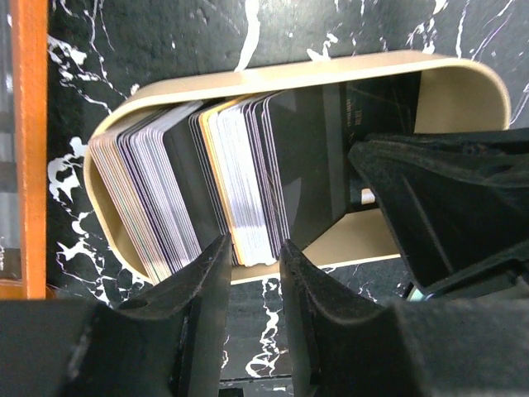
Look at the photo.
(1) The tan oval dish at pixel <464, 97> left of the gripper?
Solution: no
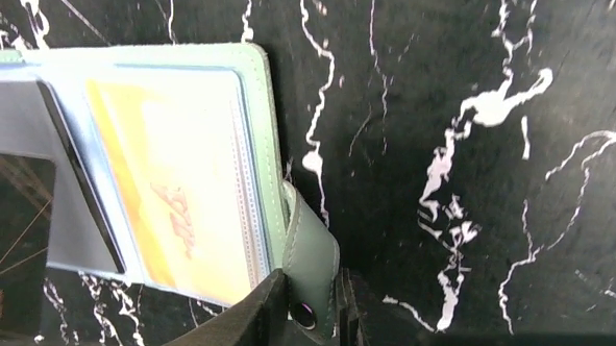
(2) The card holder at pixel <172, 131> left of the gripper?
Solution: yes
